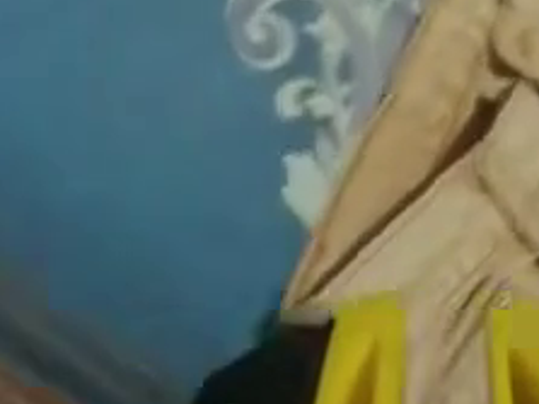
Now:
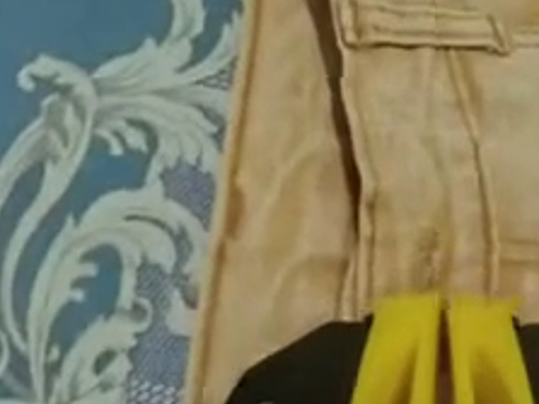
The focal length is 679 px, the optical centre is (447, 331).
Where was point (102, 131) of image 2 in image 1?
out of view
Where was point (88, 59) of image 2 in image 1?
out of view
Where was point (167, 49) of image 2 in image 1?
out of view
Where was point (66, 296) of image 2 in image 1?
out of view
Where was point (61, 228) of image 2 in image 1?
out of view
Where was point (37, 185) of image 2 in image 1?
out of view
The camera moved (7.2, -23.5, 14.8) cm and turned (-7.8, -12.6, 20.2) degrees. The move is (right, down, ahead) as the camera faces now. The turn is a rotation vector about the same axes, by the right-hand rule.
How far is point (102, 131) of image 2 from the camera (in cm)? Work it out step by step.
In image 1: out of view, so can't triangulate
Depth ≈ 20.5 cm
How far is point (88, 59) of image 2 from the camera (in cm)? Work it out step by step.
In image 1: out of view, so can't triangulate
Depth ≈ 20.6 cm
